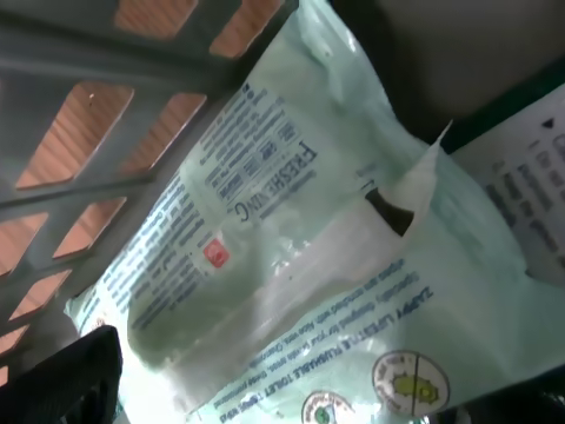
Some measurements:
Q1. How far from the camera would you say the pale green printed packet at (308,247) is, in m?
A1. 0.07

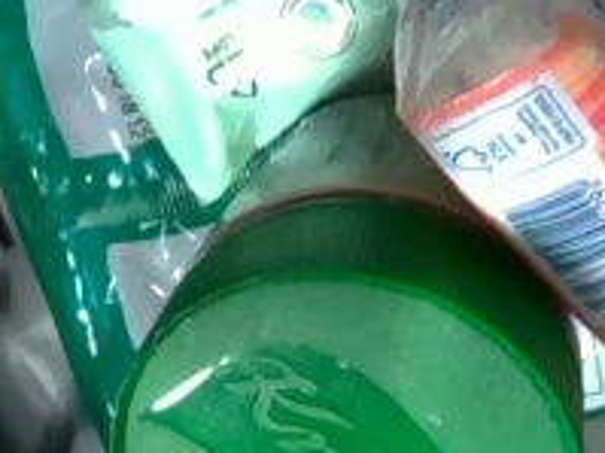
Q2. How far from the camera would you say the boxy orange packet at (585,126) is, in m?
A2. 0.11

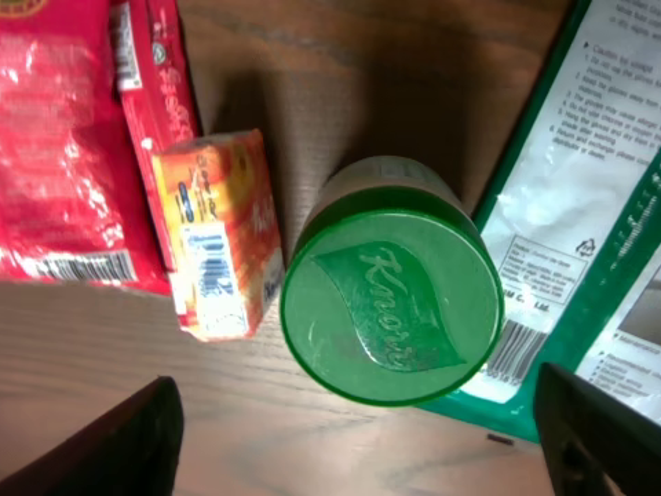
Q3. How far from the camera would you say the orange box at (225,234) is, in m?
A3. 0.16

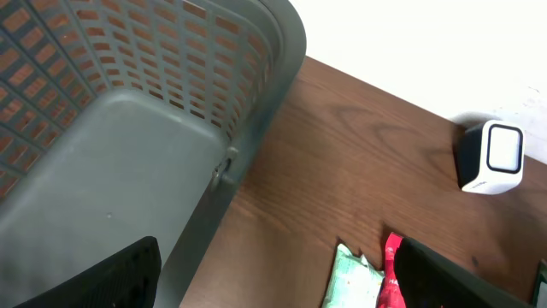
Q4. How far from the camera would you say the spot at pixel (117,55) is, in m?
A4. 0.38

